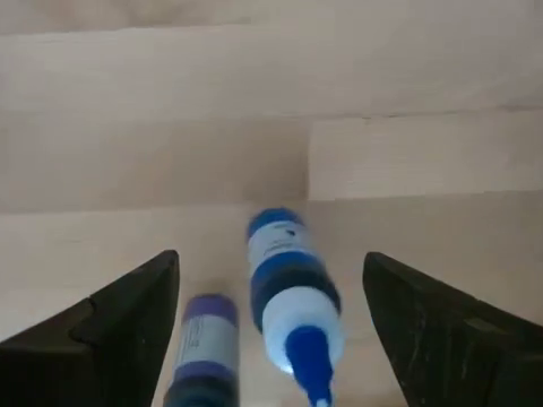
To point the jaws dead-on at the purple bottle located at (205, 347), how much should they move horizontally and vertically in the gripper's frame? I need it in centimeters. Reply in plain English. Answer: In the tool frame, pointing the fingers straight at the purple bottle located at (205, 347) calls for a shift of 2.9 centimeters to the left and 7.0 centimeters down.
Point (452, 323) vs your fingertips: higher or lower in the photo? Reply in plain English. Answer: In the photo, point (452, 323) appears lower than the fingertips.
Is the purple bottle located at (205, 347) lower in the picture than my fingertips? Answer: Yes.
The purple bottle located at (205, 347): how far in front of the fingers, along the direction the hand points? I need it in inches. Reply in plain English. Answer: The along-axis distance from the fingertips to the purple bottle located at (205, 347) works out to 1.7 inches.
